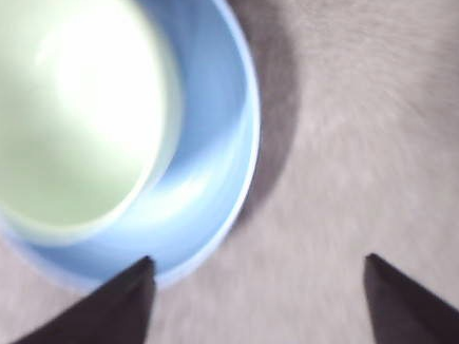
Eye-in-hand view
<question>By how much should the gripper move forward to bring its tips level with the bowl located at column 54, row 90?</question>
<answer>6.7 inches.</answer>
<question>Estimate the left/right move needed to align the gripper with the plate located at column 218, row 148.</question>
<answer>Left: 0.8 inches.</answer>
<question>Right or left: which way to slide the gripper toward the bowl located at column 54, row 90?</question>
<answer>Left.</answer>
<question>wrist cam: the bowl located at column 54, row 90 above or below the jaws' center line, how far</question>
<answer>Up: 0.3 inches.</answer>
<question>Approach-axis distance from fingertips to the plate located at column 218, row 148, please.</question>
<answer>5.3 inches.</answer>
